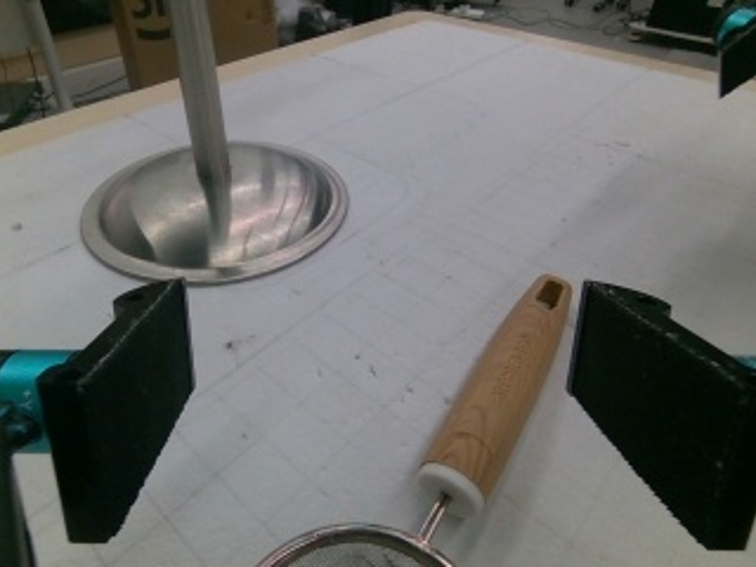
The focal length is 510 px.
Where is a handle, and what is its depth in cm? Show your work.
Pixel: (468, 454)
Edges: (470, 377), (531, 409)
Size in pixels = √((531 − 470)² + (409 − 377)²) = 69 px
Real size ≈ 2.2 cm
Distance from the camera = focal length × real size ÷ size in pixels = 510 × 2.2 ÷ 69 = 16.3 cm
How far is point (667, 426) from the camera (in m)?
0.077
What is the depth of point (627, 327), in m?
0.086
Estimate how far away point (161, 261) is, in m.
0.247
